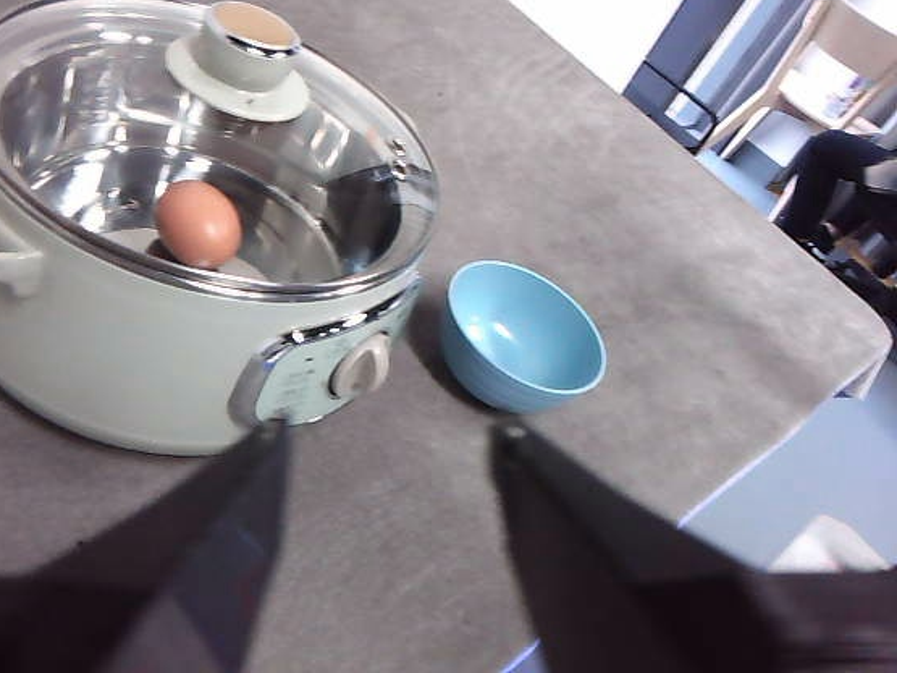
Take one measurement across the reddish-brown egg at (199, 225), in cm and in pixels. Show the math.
Actual size ≈ 4.4 cm
Edge pixels: (157, 225), (241, 225)
Size in pixels = 241 - 157 = 84 px
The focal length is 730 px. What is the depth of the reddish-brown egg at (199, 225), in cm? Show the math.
Depth = focal length * actual size / size in pixels = 730 * 4.4 / 84 = 38.2 cm
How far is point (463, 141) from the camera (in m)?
0.761
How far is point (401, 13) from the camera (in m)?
0.947
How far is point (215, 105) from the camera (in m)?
0.335
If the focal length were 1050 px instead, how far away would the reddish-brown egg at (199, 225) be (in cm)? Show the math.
Depth = focal length * actual size / size in pixels = 1050 * 4.4 / 84 = 55.0 cm
